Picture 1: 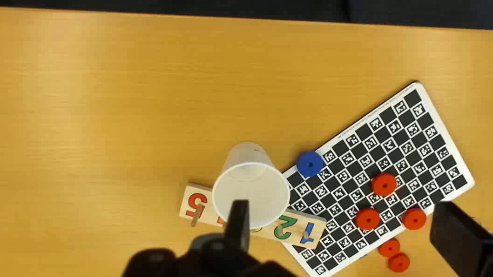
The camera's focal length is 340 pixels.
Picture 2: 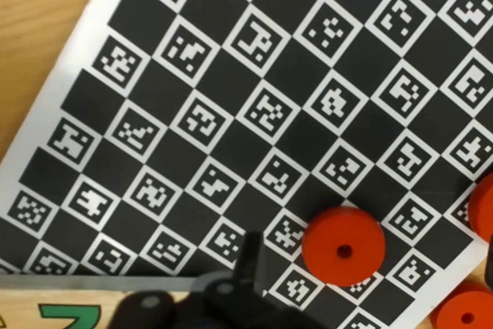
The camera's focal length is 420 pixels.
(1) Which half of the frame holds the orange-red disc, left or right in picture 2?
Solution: Right
